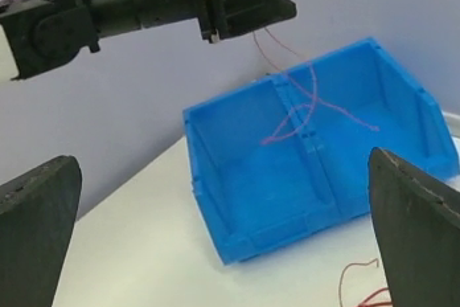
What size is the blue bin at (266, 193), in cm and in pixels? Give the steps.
Real size ~ 29.9 cm
Edges: (195, 193), (432, 99)
Size in pixels = sqrt((432 - 195)**2 + (193 - 99)**2) = 255 px
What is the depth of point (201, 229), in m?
0.720
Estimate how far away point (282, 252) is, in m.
0.639
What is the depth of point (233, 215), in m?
0.716
